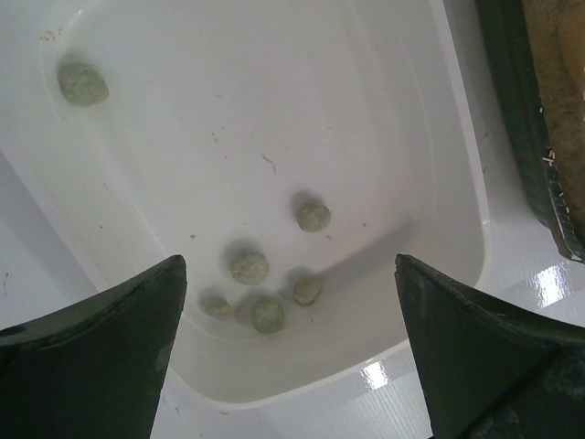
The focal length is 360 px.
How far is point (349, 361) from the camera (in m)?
0.304
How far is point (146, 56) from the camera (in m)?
0.268
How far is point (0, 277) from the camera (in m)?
0.306
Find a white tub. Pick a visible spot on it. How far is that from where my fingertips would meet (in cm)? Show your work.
Where the fingertips would meet: pixel (289, 264), depth ≈ 14.9 cm
White tub: pixel (244, 105), depth ≈ 29.0 cm
Ahead = object depth - fingertip depth = 29.0 - 14.9 = 14.1 cm
Right of the fingertips ≈ -3.9 cm
Down from the fingertips ≈ -11.2 cm
Total distance = √(ahead² + right² + down²) = √(14.1² + (-3.9)² + (-11.2)²) = 18.4 cm
